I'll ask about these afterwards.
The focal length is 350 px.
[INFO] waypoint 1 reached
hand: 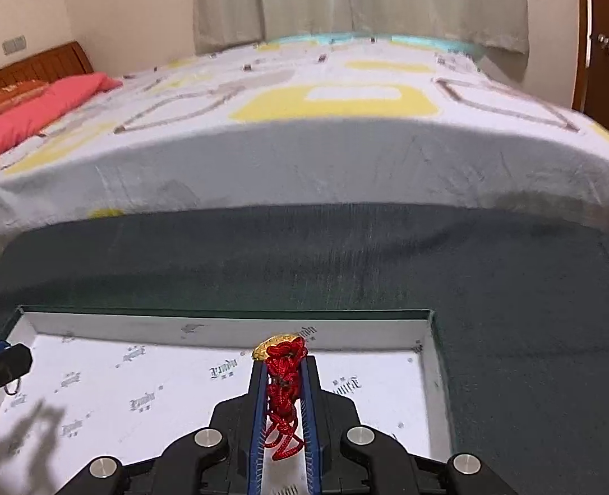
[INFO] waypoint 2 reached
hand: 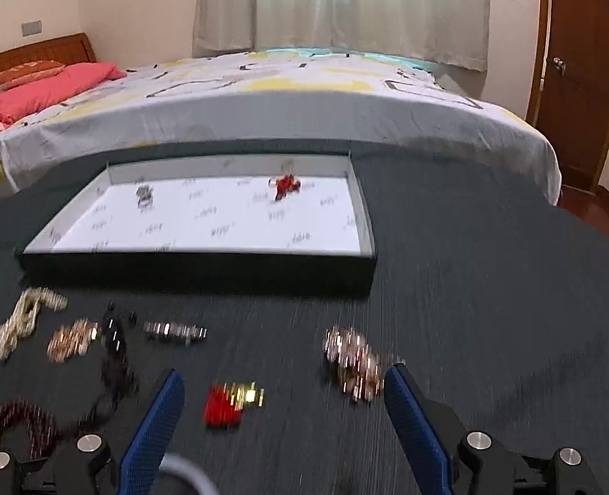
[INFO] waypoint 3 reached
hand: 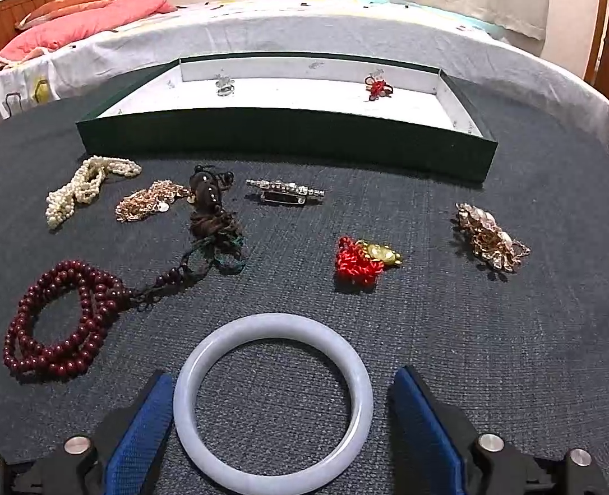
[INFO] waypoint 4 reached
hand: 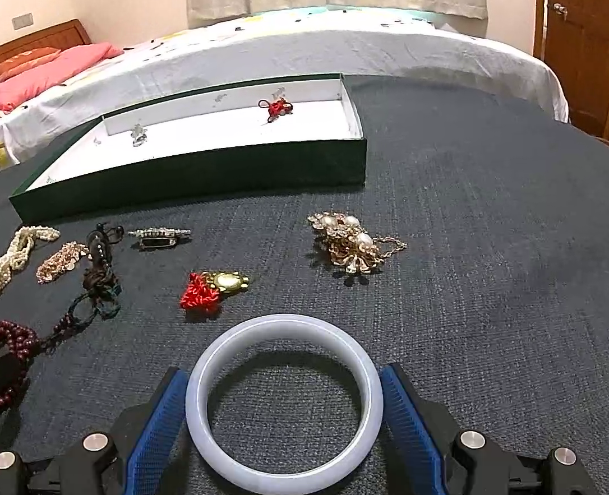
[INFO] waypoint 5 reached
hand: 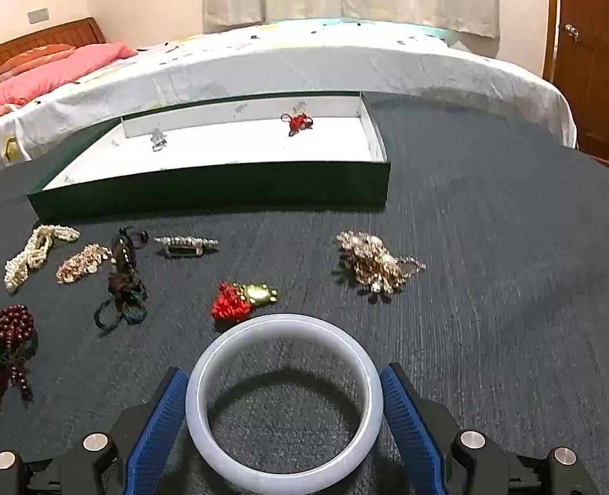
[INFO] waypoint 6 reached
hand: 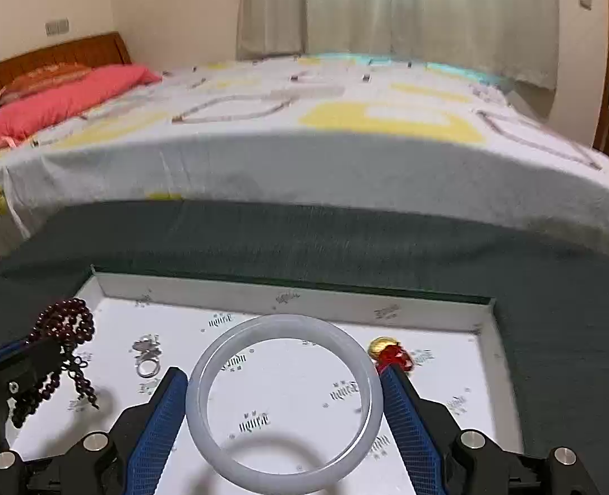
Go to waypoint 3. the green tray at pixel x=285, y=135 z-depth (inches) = 8.9
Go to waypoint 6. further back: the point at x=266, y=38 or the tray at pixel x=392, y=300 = point at x=266, y=38
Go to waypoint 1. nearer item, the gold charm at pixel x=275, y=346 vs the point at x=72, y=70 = gold charm at pixel x=275, y=346
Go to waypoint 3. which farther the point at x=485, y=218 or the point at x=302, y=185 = point at x=302, y=185
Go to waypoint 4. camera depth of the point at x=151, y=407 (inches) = 3.3
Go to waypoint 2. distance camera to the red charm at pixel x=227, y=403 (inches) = 6.6
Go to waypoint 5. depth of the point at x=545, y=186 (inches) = 11.2
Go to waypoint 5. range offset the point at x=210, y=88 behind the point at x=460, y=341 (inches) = 17.7
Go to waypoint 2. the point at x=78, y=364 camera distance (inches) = 7.5
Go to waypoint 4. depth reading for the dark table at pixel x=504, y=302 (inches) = 6.0
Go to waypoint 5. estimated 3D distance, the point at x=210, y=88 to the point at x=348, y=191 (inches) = 19.7
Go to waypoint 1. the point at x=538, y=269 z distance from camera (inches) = 10.5
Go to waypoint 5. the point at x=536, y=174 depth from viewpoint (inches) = 12.0
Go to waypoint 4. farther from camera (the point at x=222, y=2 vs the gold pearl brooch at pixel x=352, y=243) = point at x=222, y=2
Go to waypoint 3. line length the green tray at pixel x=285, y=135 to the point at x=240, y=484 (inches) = 8.1
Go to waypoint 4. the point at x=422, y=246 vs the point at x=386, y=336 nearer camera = point at x=386, y=336
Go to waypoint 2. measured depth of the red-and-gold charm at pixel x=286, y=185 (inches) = 14.8
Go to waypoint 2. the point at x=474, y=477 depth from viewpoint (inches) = 2.3
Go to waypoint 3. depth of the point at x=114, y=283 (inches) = 5.7
